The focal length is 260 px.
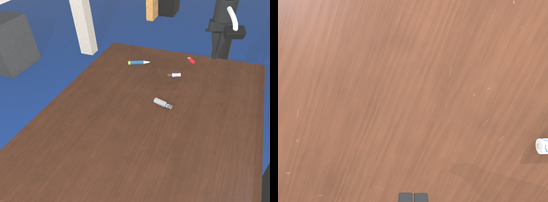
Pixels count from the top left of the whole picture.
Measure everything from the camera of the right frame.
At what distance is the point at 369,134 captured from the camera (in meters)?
0.239

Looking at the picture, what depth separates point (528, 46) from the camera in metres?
0.217

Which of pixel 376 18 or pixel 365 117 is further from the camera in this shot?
pixel 365 117

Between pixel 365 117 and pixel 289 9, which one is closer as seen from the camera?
pixel 289 9

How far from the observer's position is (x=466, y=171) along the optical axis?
255 millimetres

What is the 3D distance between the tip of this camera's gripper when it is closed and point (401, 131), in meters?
0.078

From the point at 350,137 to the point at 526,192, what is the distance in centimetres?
18.6

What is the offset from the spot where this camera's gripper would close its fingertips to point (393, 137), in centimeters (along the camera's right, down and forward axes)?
(-1.9, -3.1, 7.0)

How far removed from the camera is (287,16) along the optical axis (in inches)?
8.05

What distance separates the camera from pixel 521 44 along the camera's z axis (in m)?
0.216

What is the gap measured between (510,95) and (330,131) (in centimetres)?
16.8

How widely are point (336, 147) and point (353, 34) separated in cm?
10.6

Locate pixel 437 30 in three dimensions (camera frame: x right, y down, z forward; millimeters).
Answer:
(20, -58, 211)

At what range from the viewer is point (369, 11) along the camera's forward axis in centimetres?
20.5

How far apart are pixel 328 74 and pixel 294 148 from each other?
0.264ft

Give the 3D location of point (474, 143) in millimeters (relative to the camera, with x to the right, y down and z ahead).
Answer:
(59, 40, 245)

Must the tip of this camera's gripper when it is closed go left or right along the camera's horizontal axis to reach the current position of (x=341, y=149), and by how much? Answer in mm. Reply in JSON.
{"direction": "left", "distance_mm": 68}

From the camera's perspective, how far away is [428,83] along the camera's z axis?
225 millimetres

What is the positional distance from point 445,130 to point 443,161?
33 mm

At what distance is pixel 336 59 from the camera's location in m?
0.216

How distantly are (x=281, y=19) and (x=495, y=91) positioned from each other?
18.9 cm

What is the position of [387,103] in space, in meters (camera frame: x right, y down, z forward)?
(-0.022, 0.003, 0.230)

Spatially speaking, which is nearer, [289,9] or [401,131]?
[289,9]

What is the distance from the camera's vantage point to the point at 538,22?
0.211 m
